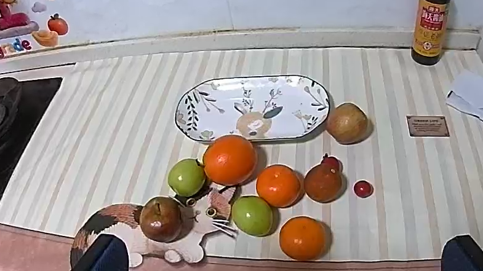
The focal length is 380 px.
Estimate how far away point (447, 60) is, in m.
0.77
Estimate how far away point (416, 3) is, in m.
0.73
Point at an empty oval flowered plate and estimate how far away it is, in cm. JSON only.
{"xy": [200, 106], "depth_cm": 71.5}
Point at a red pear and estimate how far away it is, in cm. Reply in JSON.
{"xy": [322, 179], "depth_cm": 54.6}
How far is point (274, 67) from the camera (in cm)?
78.8
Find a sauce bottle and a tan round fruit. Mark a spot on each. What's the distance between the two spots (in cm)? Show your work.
Sauce bottle: pixel (432, 12), depth ≈ 66.8 cm
Tan round fruit: pixel (347, 121), depth ≈ 61.0 cm
Difference in the image plane ≈ 27.9 cm
Depth difference = 66.8 - 61.0 = 5.8 cm
Distance = √(difference in the image plane² + depth difference²) = √(27.9² + 5.8²) = 28.5 cm
